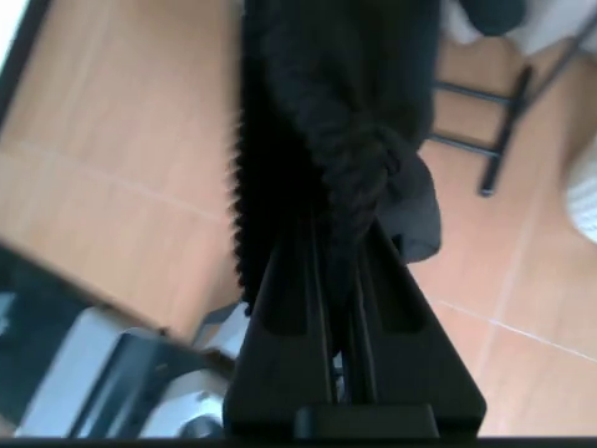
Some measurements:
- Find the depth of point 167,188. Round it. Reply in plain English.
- Its depth is about 55 inches.
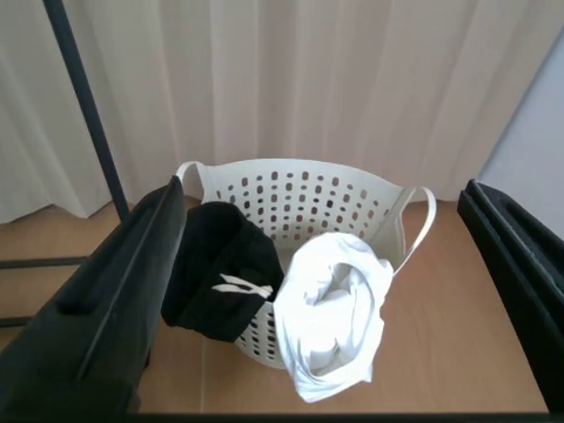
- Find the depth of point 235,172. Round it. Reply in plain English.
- Its depth is about 32 inches.
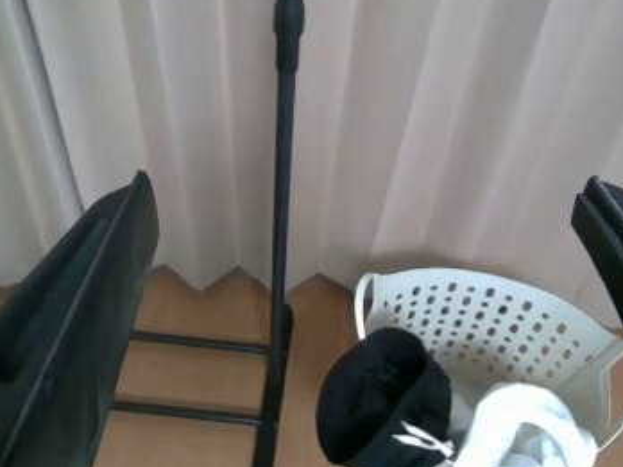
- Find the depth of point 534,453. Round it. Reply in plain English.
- Its depth is about 33 inches.
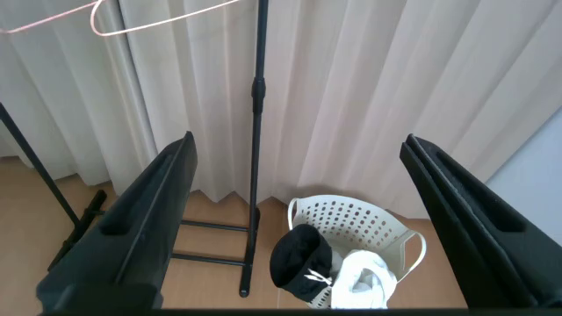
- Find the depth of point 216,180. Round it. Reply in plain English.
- Its depth is about 52 inches.
